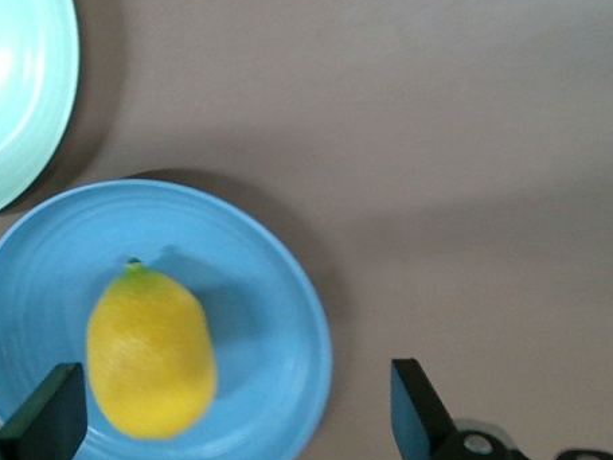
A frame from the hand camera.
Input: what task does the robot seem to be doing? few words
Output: picking or placing a lemon
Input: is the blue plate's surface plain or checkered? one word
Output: plain
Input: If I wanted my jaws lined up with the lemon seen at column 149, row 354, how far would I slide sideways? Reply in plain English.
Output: Looks like 4.4 cm to the left.
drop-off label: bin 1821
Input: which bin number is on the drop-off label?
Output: bin 1821
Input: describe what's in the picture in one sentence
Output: A yellow lemon sits on a blue plate on a grey-brown surface, with part of a pale mint dish at the top left and dark gripper fingers at the bottom.
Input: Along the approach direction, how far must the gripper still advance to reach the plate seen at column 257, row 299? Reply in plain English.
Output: Something like 11.1 cm.
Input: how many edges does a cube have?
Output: 12 edges
